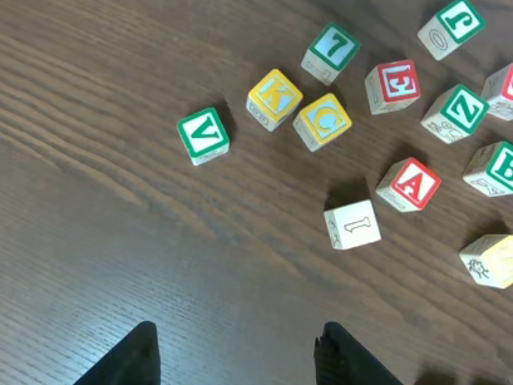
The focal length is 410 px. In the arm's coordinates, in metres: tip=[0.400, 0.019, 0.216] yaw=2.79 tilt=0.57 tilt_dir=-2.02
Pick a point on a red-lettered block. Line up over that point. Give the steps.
Red-lettered block: at (409, 184)
Where the gripper would land: (215, 276)
Gap right in the image ≈ 0.141 m
Gap up in the image ≈ 0.070 m
Image right, in the arm's axes = (cos(yaw), sin(yaw)) = (cos(2.79), sin(2.79)) = (-0.939, 0.344)
Image up, in the arm's axes = (-sin(yaw), cos(yaw)) = (-0.344, -0.939)
Move = gap right · image right + gap up · image up = 0.141 · (-0.939, 0.344) + 0.070 · (-0.344, -0.939) = (-0.156, -0.017) m
New position = tip + move = (0.400, 0.019) + (-0.156, -0.017) = (0.244, 0.002) m
Length of the move = √((-0.156)² + (-0.017)²) = 0.157 m
Lined up to begin with (within 0.02 m)? 0.157 ≥ 0.02, so no
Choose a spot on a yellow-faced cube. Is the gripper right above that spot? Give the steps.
Yellow-faced cube: at (275, 95)
Where the gripper would land: (215, 276)
Gap right in the image ≈ 0.040 m
Gap up in the image ≈ 0.134 m
Image right, in the arm's axes = (cos(yaw), sin(yaw)) = (cos(2.79), sin(2.79)) = (-0.939, 0.344)
Image up, in the arm's axes = (-sin(yaw), cos(yaw)) = (-0.344, -0.939)
Move = gap right · image right + gap up · image up = 0.040 · (-0.939, 0.344) + 0.134 · (-0.344, -0.939) = (-0.084, -0.112) m
New position = tip + move = (0.400, 0.019) + (-0.084, -0.112) = (0.316, -0.093) m
Length of the move = √((-0.084)² + (-0.112)²) = 0.140 m
Lined up (within 0.02 m)? 0.140 ≥ 0.02, so no
